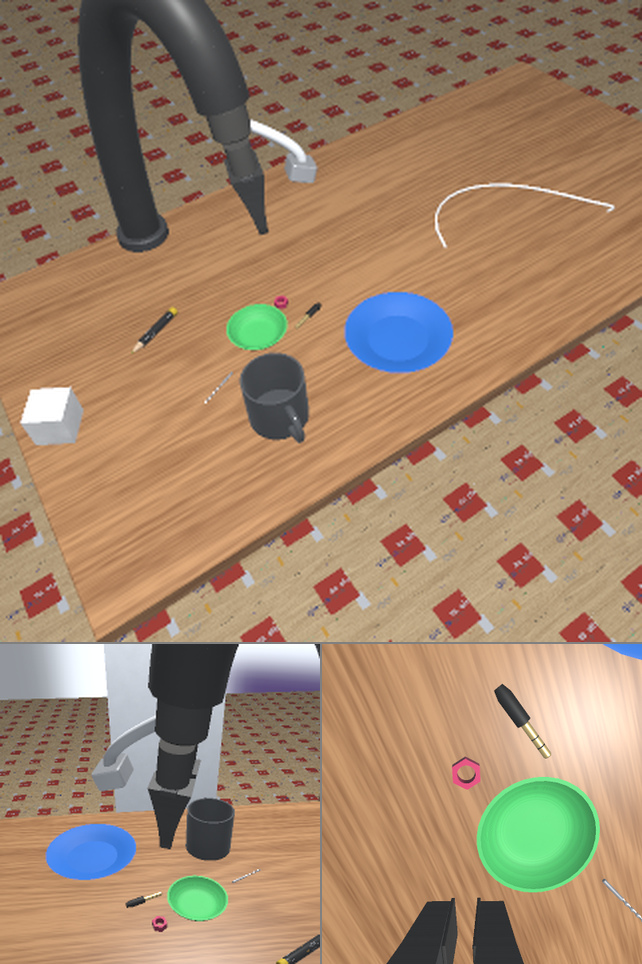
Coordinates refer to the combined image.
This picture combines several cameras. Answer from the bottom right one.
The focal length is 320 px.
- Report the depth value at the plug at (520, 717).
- About 213 millimeters
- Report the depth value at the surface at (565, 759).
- About 235 millimeters
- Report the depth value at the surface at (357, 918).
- About 266 millimeters
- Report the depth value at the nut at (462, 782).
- About 227 millimeters
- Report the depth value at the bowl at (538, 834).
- About 248 millimeters
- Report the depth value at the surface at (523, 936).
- About 282 millimeters
